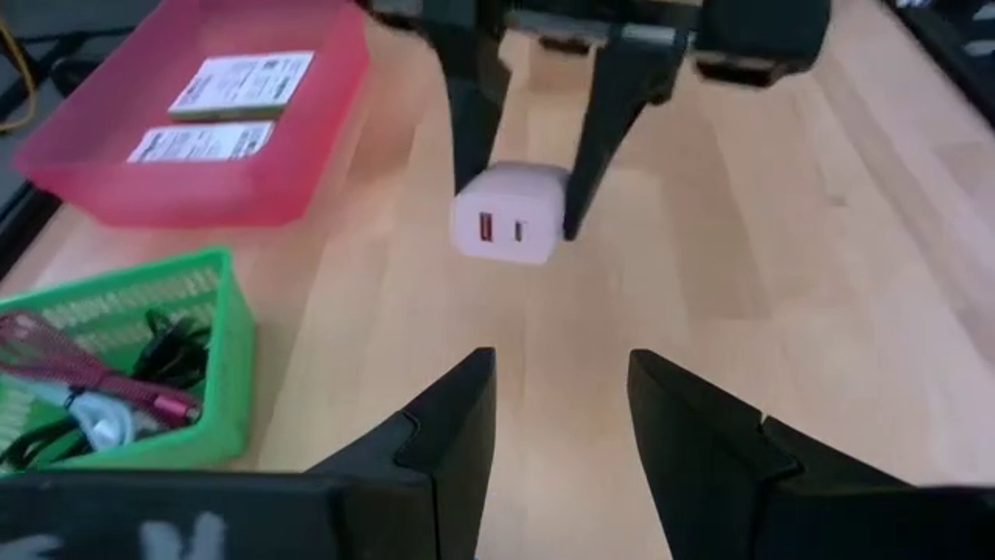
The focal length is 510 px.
the white charger block aperture needed:
4 centimetres.
farther from camera (the white charger block vs the green basket):
The green basket.
